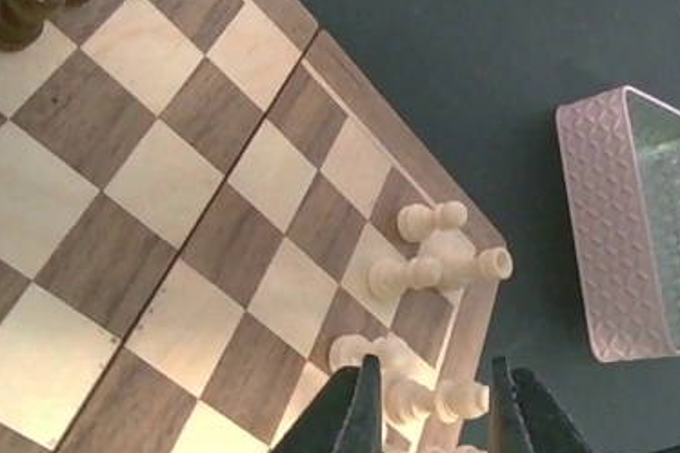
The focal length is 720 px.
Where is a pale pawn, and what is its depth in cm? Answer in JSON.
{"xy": [419, 221], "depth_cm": 28.7}
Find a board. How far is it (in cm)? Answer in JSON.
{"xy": [99, 302], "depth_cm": 18.9}
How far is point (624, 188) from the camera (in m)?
0.441
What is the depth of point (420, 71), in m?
0.374
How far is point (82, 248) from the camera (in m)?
0.190
